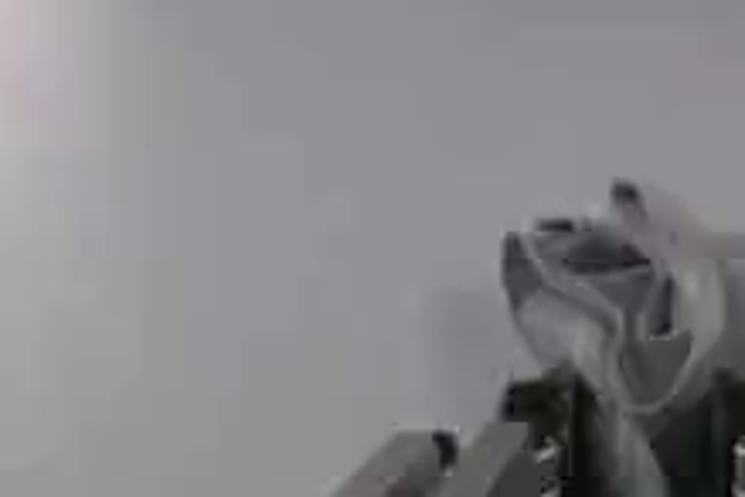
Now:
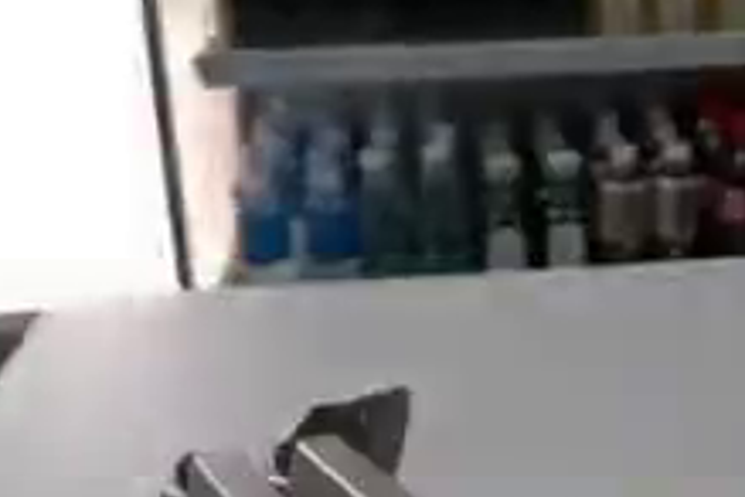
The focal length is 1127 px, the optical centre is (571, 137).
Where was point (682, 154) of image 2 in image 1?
out of view
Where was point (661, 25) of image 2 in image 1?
out of view
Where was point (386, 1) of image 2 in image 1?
out of view
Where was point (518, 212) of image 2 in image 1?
out of view
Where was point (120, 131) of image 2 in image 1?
out of view
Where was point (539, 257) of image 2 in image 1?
out of view
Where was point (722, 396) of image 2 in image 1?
out of view
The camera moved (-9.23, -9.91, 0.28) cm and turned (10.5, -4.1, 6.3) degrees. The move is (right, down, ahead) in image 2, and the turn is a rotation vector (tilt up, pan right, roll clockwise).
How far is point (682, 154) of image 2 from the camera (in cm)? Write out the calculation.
In image 1: out of view, so can't triangulate
Depth ≈ 138.2 cm
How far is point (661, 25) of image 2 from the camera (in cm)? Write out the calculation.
In image 1: out of view, so can't triangulate
Depth ≈ 134.0 cm
